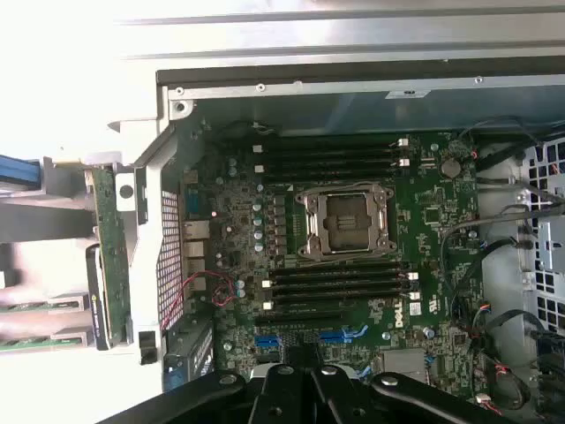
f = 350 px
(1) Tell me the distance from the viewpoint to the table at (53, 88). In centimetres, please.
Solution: That's 38 centimetres.
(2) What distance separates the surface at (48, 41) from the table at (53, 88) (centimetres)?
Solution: approx 5 centimetres
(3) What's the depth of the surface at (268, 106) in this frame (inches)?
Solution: Around 10 inches.
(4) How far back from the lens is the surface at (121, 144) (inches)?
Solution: I'd say 8 inches.
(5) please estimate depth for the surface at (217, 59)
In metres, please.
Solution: Somewhere near 0.38 metres.
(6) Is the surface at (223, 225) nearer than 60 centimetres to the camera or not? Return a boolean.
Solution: true
